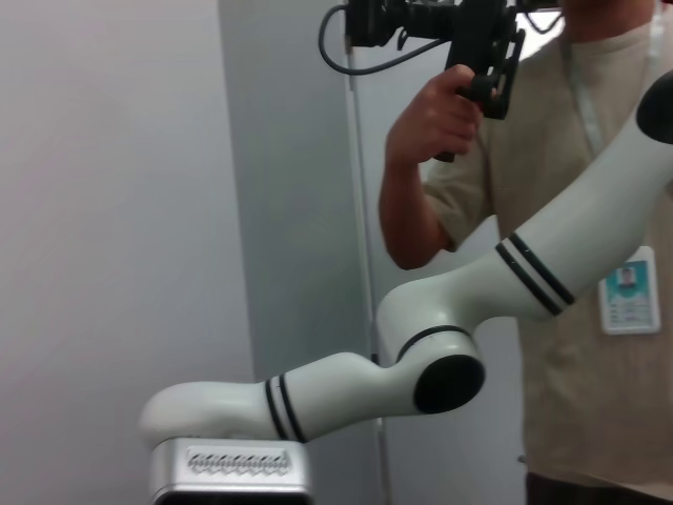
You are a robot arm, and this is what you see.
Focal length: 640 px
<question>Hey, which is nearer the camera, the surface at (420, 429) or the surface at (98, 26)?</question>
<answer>the surface at (98, 26)</answer>
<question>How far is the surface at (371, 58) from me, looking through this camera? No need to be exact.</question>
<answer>approximately 50 in</answer>
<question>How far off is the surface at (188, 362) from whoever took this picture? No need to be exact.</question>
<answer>approximately 30 in</answer>
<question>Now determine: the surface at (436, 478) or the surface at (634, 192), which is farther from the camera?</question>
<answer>the surface at (436, 478)</answer>
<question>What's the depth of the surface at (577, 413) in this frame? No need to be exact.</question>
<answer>approximately 31 in</answer>
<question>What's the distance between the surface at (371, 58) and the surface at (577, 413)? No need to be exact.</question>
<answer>approximately 31 in</answer>
